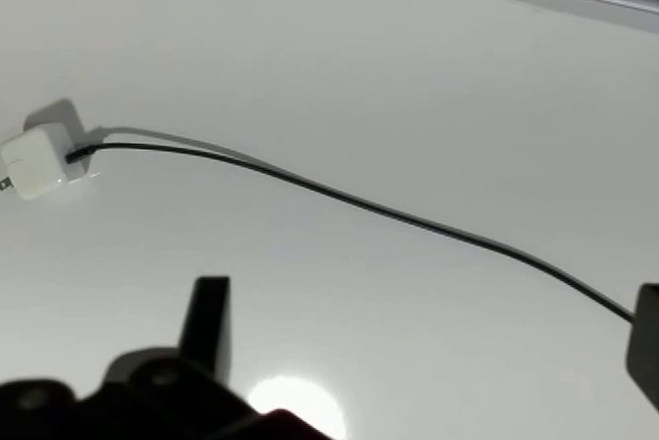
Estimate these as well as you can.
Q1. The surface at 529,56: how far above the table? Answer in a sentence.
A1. Its height is 0 mm.

